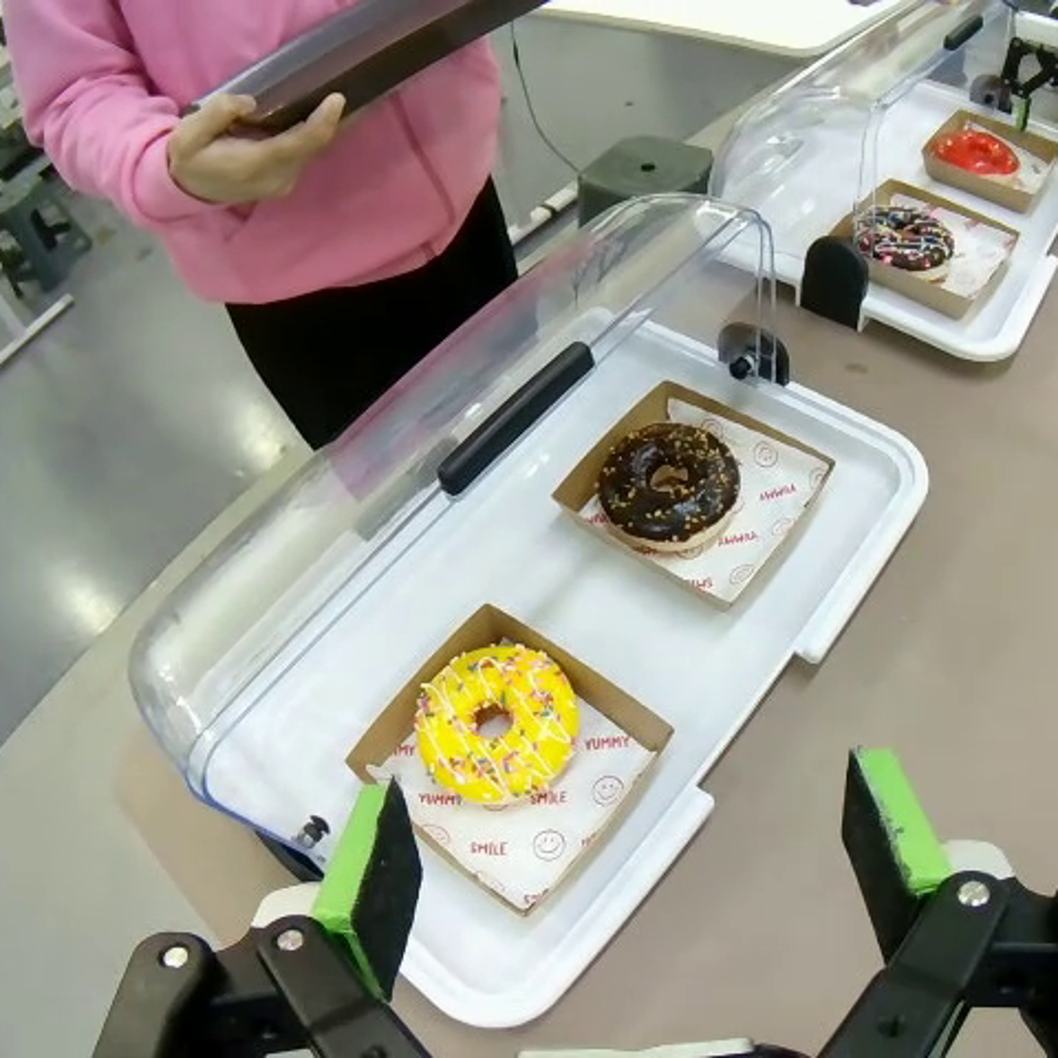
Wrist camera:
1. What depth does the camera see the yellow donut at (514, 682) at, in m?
0.444 m
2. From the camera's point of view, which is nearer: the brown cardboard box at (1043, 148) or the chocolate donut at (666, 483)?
the chocolate donut
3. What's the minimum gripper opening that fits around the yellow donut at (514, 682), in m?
0.093 m
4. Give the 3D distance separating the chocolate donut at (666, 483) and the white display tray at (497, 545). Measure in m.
0.120 m
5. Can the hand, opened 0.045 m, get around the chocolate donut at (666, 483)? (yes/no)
no
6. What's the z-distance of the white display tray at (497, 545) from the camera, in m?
0.530 m
